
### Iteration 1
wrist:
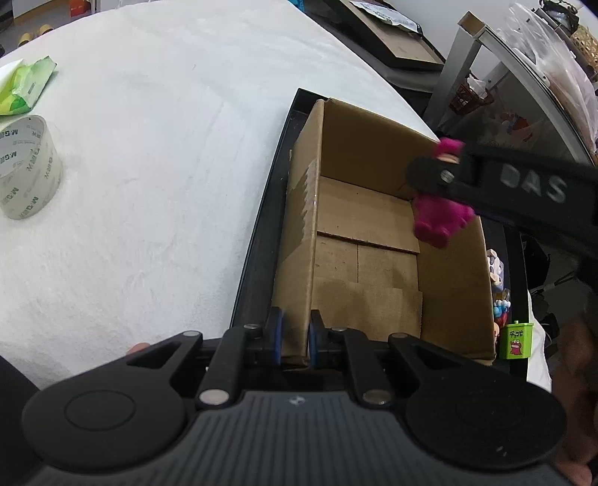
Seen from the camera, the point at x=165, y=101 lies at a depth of 10.4 inches.
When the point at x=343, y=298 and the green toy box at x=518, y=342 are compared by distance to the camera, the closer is the point at x=343, y=298.
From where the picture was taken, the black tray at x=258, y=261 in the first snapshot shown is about 9.0 inches away.
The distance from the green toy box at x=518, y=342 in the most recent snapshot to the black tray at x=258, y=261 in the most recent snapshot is 13.8 inches.

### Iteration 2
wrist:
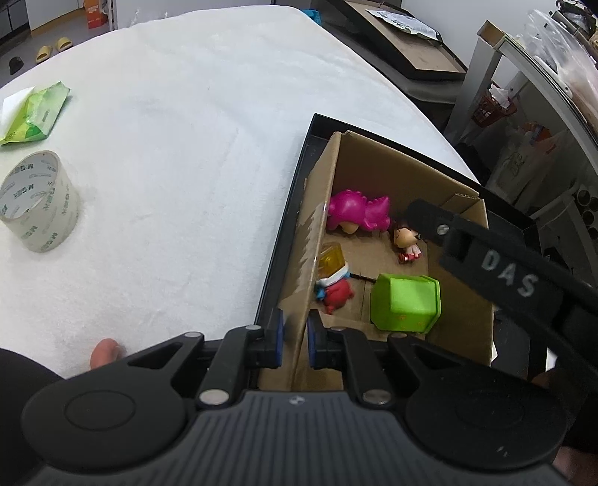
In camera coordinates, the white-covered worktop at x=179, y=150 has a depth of 10.7 inches.

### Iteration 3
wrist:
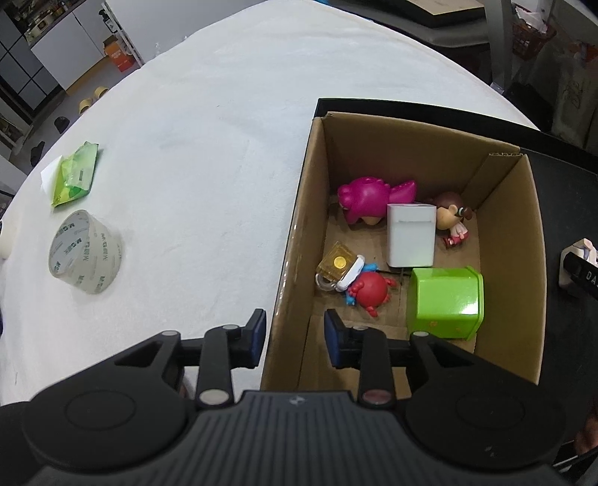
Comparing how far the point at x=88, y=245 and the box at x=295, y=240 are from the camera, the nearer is the box at x=295, y=240.
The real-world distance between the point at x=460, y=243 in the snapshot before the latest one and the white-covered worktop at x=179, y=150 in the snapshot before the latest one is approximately 11.2 inches.
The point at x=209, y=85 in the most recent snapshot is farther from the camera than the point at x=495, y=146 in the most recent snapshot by 8.5 inches.
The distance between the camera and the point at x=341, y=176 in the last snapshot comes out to 8.7 inches.
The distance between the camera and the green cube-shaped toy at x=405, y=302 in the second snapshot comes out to 8.3 inches.
